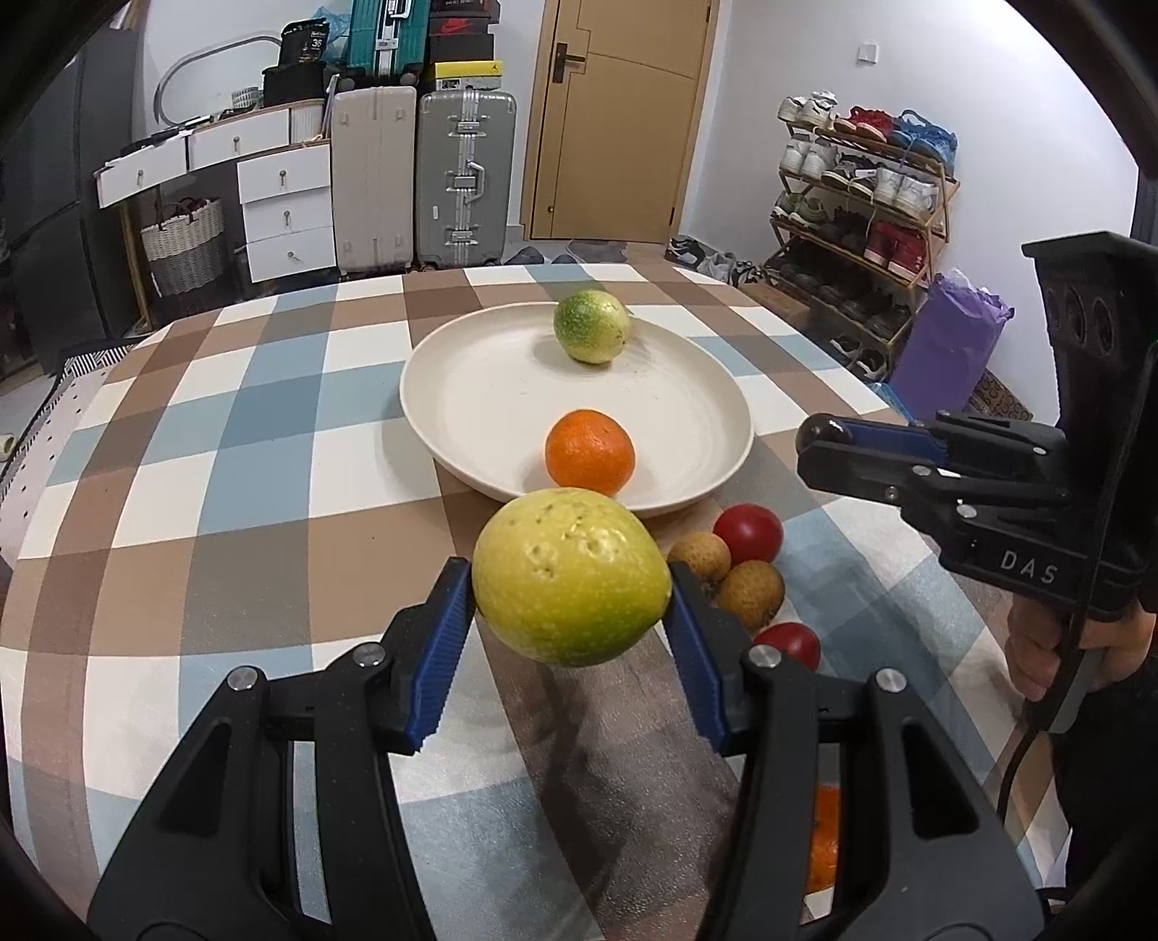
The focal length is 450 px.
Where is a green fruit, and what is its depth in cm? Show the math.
Location: (592, 326)
Endpoints: (554, 327), (631, 327)
Apparent span = 631 − 554 = 77 px
Real span ≈ 5.0 cm
Distance from the camera = focal length × real span ÷ apparent span = 450 × 5.0 ÷ 77 = 29.2 cm
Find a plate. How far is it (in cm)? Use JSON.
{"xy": [464, 377], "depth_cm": 26.9}
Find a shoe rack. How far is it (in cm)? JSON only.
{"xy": [862, 218], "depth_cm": 116.0}
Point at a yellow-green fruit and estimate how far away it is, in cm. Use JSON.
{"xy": [570, 576], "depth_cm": 9.5}
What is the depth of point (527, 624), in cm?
9.6
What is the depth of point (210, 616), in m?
0.13
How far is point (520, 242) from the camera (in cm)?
201.6
